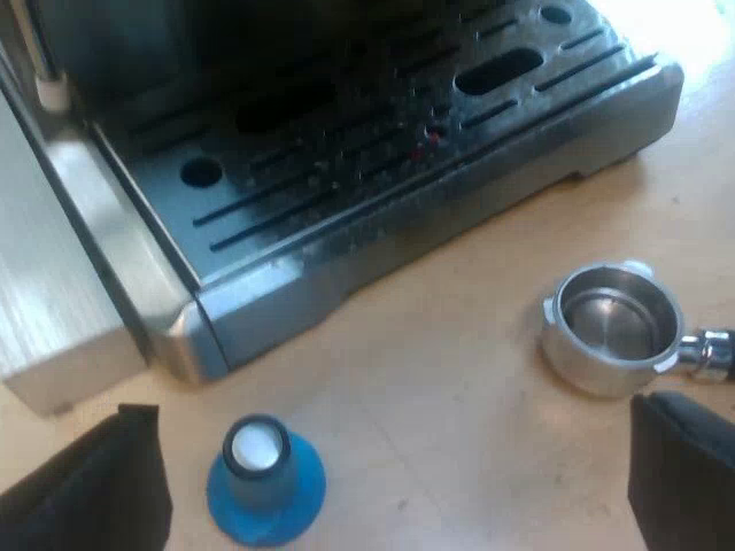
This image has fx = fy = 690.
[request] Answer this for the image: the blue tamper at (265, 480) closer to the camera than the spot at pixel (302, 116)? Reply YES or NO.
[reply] YES.
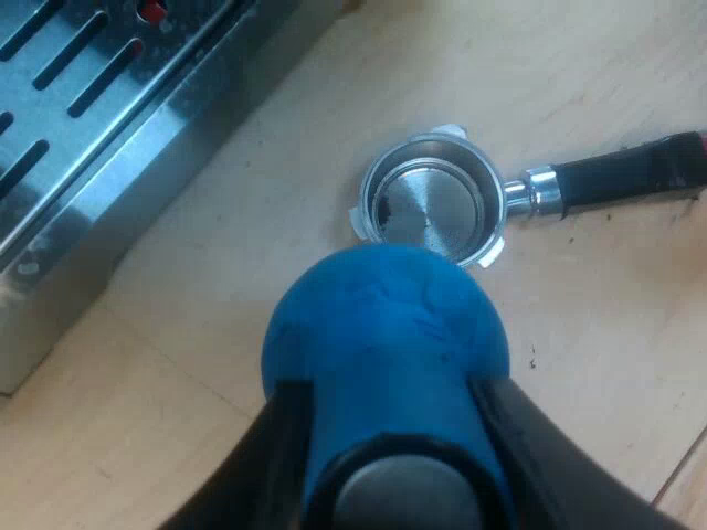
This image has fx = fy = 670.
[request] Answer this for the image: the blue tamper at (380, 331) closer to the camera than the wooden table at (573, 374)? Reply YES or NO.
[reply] YES.
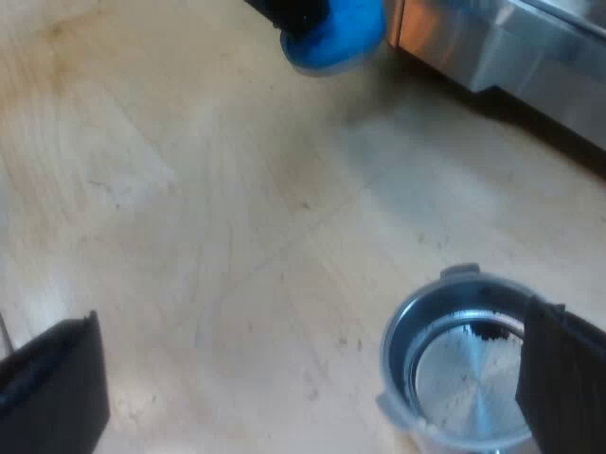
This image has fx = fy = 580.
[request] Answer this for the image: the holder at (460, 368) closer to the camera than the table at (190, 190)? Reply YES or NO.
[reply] YES.
